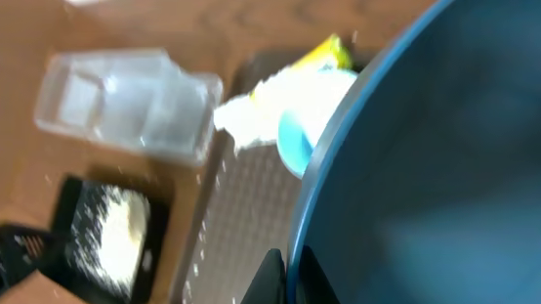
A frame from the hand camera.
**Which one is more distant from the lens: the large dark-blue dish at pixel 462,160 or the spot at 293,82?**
The spot at 293,82

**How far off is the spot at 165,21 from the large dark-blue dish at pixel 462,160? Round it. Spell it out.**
Sixty-three centimetres

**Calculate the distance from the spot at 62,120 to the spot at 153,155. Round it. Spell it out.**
Twenty centimetres

